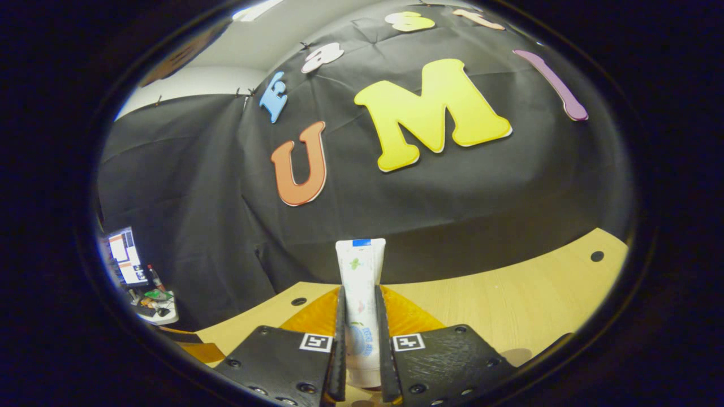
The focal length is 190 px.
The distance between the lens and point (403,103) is 42.4 centimeters.
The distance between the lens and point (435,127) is 39.8 centimeters.
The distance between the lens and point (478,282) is 33.7 centimeters.
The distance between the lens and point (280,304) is 50.4 centimeters.
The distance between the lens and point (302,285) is 67.0 centimeters.
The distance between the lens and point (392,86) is 42.5 centimeters.
